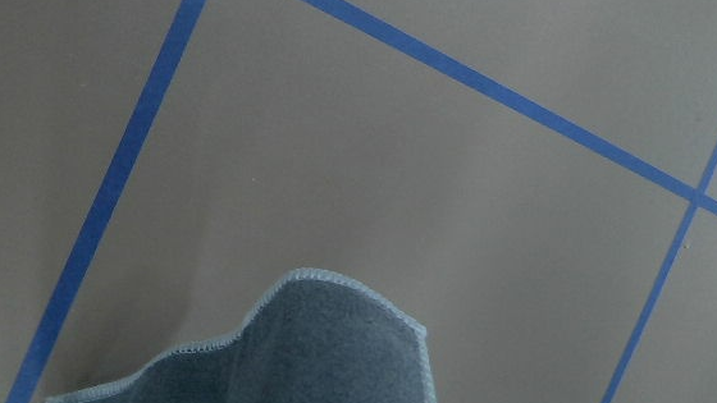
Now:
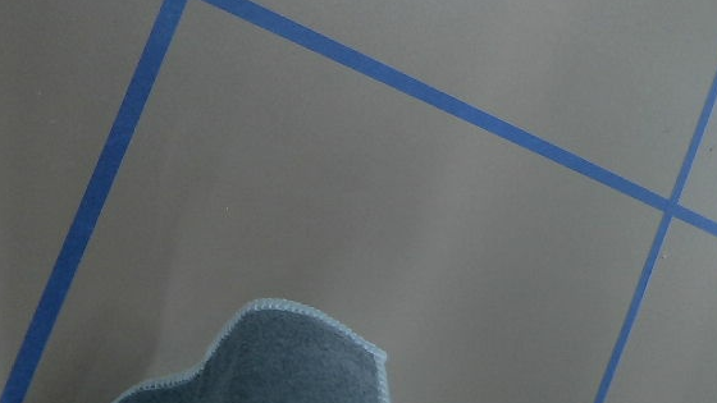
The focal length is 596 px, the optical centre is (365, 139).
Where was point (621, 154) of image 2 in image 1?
[651, 140]
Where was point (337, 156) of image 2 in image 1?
[365, 131]
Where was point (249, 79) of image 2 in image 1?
[279, 49]
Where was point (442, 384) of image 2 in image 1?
[458, 363]
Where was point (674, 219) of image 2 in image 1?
[699, 209]
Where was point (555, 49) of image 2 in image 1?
[590, 30]
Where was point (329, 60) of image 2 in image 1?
[361, 33]
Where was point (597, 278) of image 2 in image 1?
[618, 264]
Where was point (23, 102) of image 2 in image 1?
[54, 64]
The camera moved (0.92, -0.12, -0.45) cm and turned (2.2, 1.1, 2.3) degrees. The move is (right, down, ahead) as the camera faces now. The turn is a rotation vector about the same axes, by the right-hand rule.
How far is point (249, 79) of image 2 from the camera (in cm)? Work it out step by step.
Same point in image 1: (279, 49)
Lens distortion: small
Corrected for the turn = (279, 49) rotated by (-2.2, -1.1, -2.3) degrees = (265, 76)
Shift in x = 265 − 249 = 16 px
Pixels from centre = 265 − 365 = -100 px
Depth = (focal length × move right − pixels from centre × move ahead) / shift = (596 × 0.92 − (-100) × (-0.45)) / 16 = (548.32 − 45) / 16 = 503.32 / 16 = 31.5 cm
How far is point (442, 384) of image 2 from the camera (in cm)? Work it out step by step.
Same point in image 1: (458, 363)
Lens distortion: small
Corrected for the turn = (458, 363) rotated by (-2.2, -1.1, -2.3) degrees = (457, 385)
Shift in x = 457 − 442 = 15 px
Pixels from centre = 457 − 365 = 92 px
Depth = (focal length × move right − pixels from centre × move ahead) / shift = (596 × 0.92 − 92 × (-0.45)) / 15 = (548.32 − (-41.4)) / 15 = 589.72 / 15 = 39.3 cm
